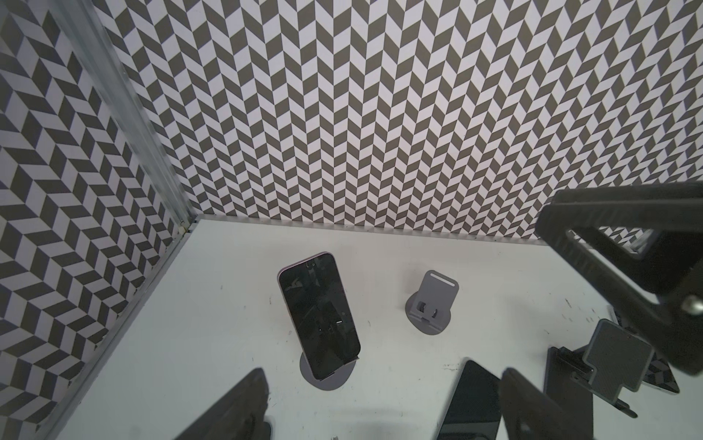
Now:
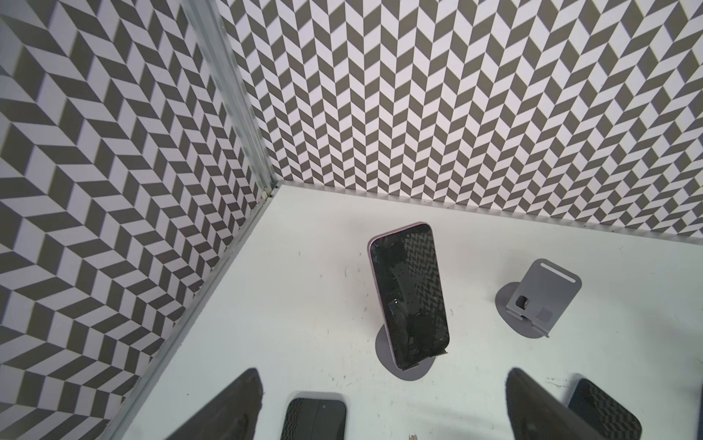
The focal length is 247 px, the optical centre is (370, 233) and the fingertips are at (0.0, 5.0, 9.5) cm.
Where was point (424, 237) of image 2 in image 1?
[329, 265]
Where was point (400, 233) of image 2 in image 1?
[305, 264]
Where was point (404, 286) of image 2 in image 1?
[314, 309]
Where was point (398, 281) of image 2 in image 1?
[309, 304]
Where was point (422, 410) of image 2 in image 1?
[342, 414]
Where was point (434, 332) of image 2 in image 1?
[345, 343]
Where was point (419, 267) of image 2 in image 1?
[327, 291]
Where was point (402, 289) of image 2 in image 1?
[313, 311]
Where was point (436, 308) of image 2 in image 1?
[346, 323]
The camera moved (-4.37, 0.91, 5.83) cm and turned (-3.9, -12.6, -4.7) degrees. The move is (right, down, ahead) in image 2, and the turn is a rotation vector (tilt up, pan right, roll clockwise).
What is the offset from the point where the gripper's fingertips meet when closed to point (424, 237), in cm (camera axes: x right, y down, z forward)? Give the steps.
Same point in image 1: (329, 265)
Lens distortion: small
With the camera's turn undone = (329, 265) rotated by (3.9, 12.6, 4.7) degrees = (382, 246)
Disparity in x = 382 - 424 = -42 px
Pixels from centre = 382 - 370 = 12 px
Depth = (focal length * move right - pixels from centre * move ahead) / disparity = (247 * (-4.37) - 12 * 5.83) / (-42) = (-1079.39 - 69.96) / (-42) = -1149.35 / (-42) = 27.4 cm
Right of the camera = (x - centre x) * depth / focal length = (424 - 370) * 27.4 / 247 = 6.0 cm
Down from the camera = (y - centre y) * depth / focal length = (237 - 233) * 27.4 / 247 = 0.4 cm
From the fingertips = (right, down, depth) - fingertips = (6.0, 0.4, 27.4) - (0.0, 5.0, 9.5) = (6.0, -4.6, 17.9) cm
Between the fingers? no
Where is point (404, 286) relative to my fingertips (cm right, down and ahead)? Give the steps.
Same point in image 1: (314, 309)
Lens distortion: small
With the camera's turn undone = (314, 309) rotated by (3.9, 12.6, 4.7) degrees = (365, 287)
Disparity in x = 365 - 404 = -39 px
Pixels from centre = 365 - 370 = -5 px
Depth = (focal length * move right - pixels from centre * move ahead) / disparity = (247 * (-4.37) - (-5) * 5.83) / (-39) = (-1079.39 - (-29.15)) / (-39) = -1050.24 / (-39) = 26.9 cm
Right of the camera ≈ 3.7 cm
Down from the camera ≈ 5.4 cm
From the fingertips = (right, down, depth) - fingertips = (3.7, 5.4, 26.9) - (0.0, 5.0, 9.5) = (3.7, 0.4, 17.4) cm
Between the fingers? no
